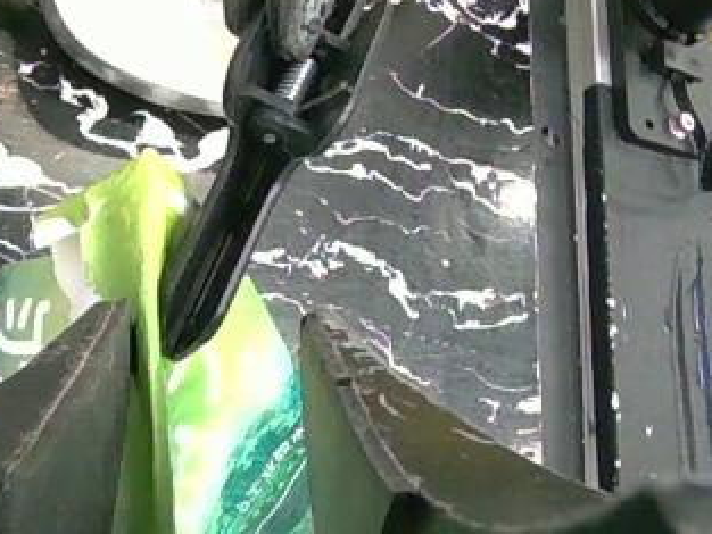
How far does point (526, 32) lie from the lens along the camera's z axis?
0.49 m

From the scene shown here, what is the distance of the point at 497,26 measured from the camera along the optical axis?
1.578ft

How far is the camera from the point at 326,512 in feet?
0.39

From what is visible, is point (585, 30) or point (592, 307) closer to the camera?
point (592, 307)

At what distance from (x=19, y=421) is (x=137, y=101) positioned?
0.30 meters

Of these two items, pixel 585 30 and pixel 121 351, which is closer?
pixel 121 351

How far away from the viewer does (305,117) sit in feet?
0.51

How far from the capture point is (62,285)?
17.0cm

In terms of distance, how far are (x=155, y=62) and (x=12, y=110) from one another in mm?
61

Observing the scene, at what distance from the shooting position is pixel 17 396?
0.10m

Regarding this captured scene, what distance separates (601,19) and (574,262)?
14.7 cm

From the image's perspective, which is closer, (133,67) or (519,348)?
(133,67)

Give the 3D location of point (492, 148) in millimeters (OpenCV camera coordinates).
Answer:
(67, -60, 460)

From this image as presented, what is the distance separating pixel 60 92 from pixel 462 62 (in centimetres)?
21.1

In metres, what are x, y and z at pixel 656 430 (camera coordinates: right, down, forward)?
(0.145, 0.080, 0.466)

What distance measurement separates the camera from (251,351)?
183mm

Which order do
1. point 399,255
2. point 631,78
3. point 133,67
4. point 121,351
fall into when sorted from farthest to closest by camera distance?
point 631,78 > point 399,255 > point 133,67 > point 121,351

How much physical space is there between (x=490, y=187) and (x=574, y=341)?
0.09 metres

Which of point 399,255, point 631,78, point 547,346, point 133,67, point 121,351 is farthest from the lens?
point 631,78

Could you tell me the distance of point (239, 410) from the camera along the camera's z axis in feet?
0.59

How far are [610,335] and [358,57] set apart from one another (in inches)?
13.39

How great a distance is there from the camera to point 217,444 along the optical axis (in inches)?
6.70

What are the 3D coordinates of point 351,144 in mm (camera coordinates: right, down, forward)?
(-3, -58, 417)
